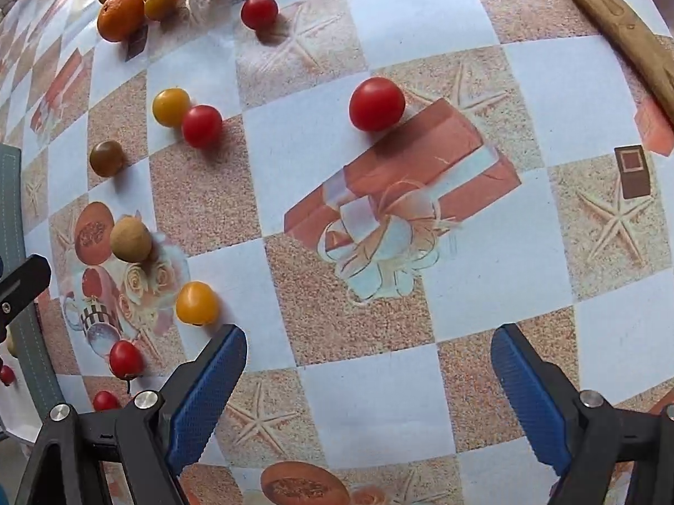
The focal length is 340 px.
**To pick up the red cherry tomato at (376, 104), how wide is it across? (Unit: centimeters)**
2.2

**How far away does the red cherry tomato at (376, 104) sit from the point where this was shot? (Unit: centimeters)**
12.8

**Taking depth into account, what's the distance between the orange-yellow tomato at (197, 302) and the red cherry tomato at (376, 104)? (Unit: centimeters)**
11.8

